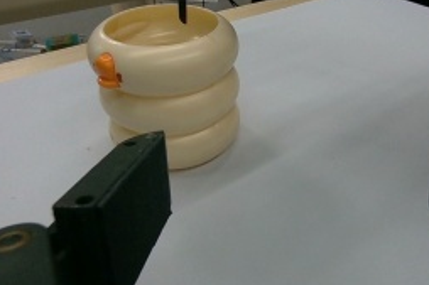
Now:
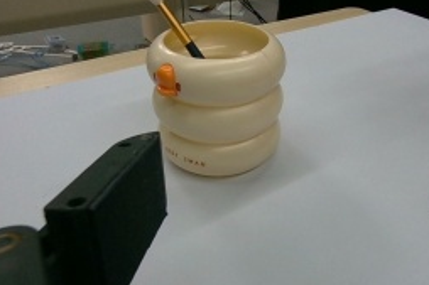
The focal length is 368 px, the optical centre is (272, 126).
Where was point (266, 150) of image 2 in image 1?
[224, 140]
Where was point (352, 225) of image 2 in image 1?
[313, 212]
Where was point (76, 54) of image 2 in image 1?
[45, 49]
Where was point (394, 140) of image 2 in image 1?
[359, 122]
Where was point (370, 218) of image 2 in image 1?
[332, 203]
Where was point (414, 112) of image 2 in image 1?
[380, 92]
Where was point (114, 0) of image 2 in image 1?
out of view
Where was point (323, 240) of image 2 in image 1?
[283, 229]
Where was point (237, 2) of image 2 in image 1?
out of view
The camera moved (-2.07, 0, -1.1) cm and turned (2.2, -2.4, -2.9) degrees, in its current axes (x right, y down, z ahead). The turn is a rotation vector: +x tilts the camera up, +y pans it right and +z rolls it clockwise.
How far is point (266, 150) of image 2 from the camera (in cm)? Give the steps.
Same point in image 1: (224, 140)
Lens distortion: small
Corrected for the turn = (224, 140) rotated by (-2.2, 2.4, 2.9) degrees = (239, 152)
Disparity in x = 239 − 266 = -27 px
Pixels from centre = 239 − 272 = -33 px
Depth = (focal length × move right − pixels from centre × move ahead) ÷ disparity = (368 × (-2.07) − (-33) × (-1.1)) ÷ (-27) = (-761.76 − 36.3) ÷ (-27) = -798.06 ÷ (-27) = 29.6 cm
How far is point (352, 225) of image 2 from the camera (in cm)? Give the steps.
Same point in image 1: (313, 212)
Lens distortion: small
Corrected for the turn = (313, 212) rotated by (-2.2, 2.4, 2.9) degrees = (324, 230)
Disparity in x = 324 − 352 = -28 px
Pixels from centre = 324 − 272 = 52 px
Depth = (focal length × move right − pixels from centre × move ahead) ÷ disparity = (368 × (-2.07) − 52 × (-1.1)) ÷ (-28) = (-761.76 − (-57.2)) ÷ (-28) = -704.56 ÷ (-28) = 25.2 cm
